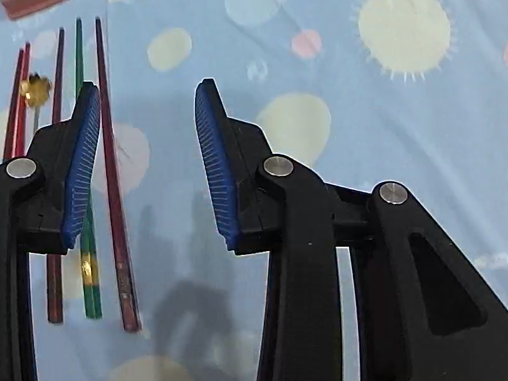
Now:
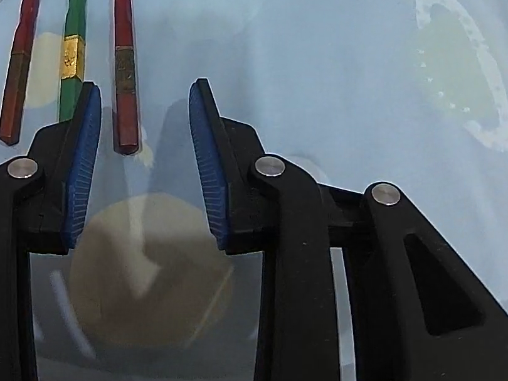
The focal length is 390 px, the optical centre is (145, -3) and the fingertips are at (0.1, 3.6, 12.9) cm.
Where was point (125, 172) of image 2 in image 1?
[133, 342]
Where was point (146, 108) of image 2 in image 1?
[143, 302]
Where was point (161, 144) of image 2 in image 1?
[156, 325]
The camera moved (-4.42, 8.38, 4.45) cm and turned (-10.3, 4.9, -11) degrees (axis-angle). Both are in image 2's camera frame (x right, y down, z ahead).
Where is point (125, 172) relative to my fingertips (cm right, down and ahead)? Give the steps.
Match in image 1: (133, 342)
Lens distortion: too large to triangulate
Depth by eye ≈ 12.2 cm
Right of the camera ≈ -0.7 cm
Down from the camera ≈ 5.9 cm
Offset = (right, down, depth) − fingertips = (-0.7, 5.9, 12.2) − (0.1, 3.6, 12.9) = (-0.8, 2.3, -0.7) cm
Is that point where the fingertips would close? no
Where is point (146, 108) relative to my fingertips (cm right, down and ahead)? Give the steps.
Match in image 1: (143, 302)
Lens distortion: too large to triangulate
Depth by eye ≈ 13.5 cm
Right of the camera = (x − centre x) × depth / focal length = (146 − 145) × 13.5 / 390 = 0.0 cm
Down from the camera = (y − centre y) × depth / focal length = (108 − (-3)) × 13.5 / 390 = 3.8 cm
Offset = (right, down, depth) − fingertips = (0.0, 3.8, 13.5) − (0.1, 3.6, 12.9) = (-0.1, 0.2, 0.6) cm
Is that point where the fingertips would close? yes
